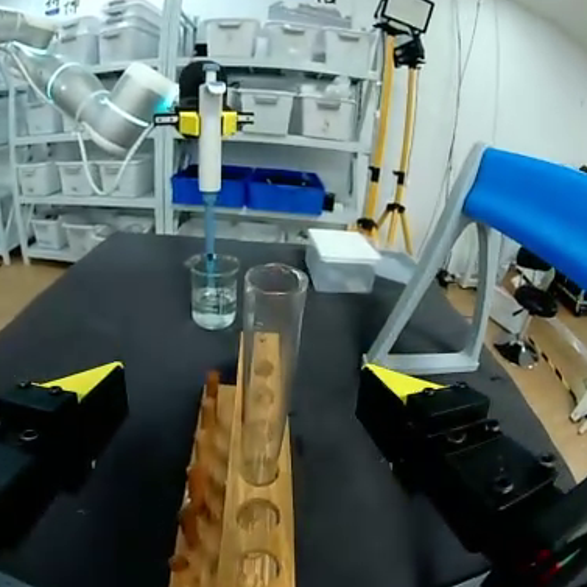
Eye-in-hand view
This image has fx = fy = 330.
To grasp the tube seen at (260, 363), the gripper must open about 0.02 metres.
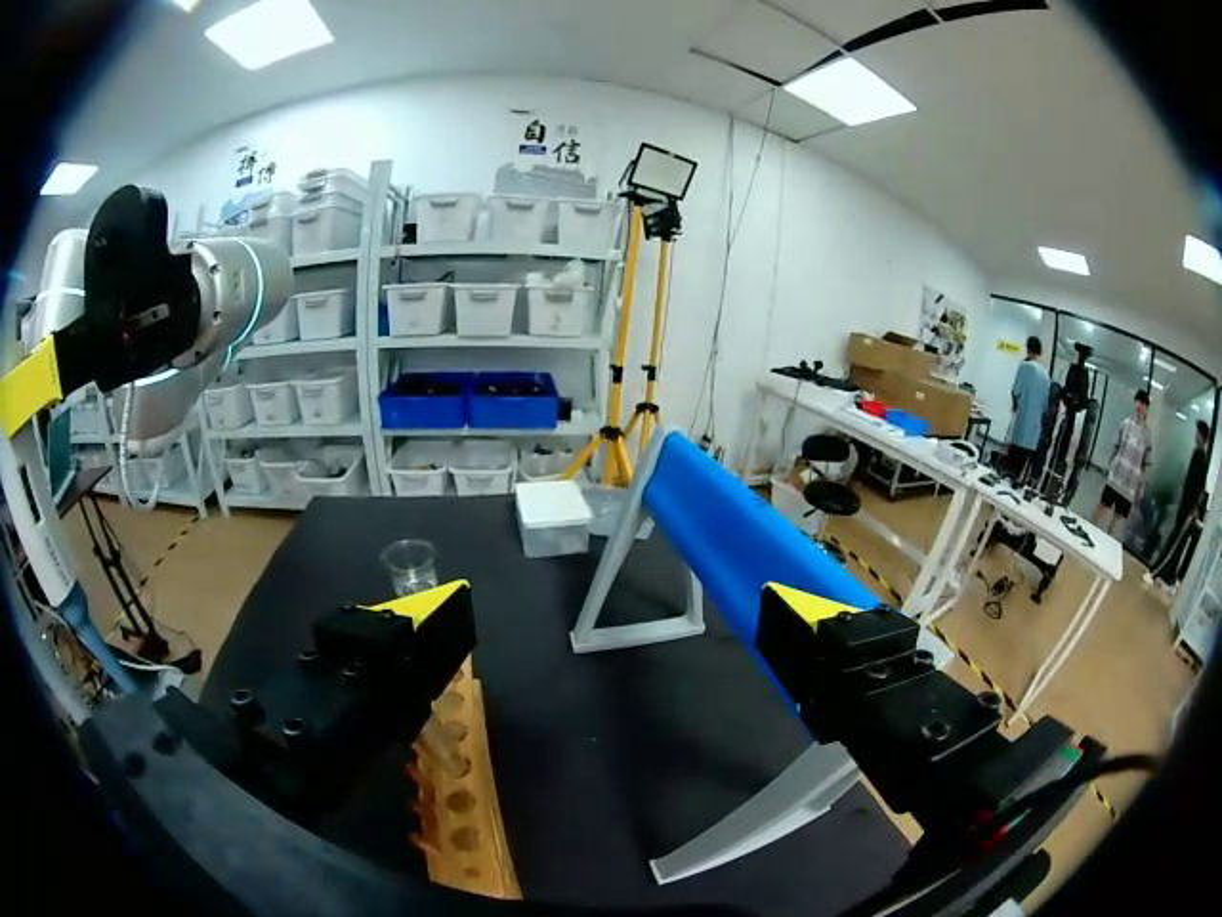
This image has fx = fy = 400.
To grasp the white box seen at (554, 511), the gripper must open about 0.11 metres.
